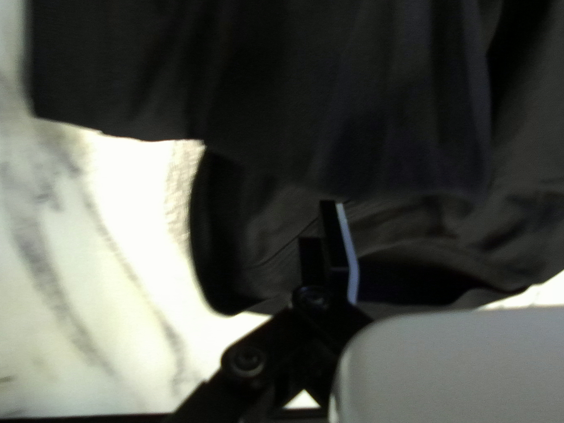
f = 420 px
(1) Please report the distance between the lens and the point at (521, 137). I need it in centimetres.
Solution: 19.4cm
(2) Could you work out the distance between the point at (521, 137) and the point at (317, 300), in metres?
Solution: 0.149m
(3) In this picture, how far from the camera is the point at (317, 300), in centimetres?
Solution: 10.1cm
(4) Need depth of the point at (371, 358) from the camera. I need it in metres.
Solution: 0.070m
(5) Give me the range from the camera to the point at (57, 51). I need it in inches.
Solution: 7.0in
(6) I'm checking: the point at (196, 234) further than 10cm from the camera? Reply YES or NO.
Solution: YES
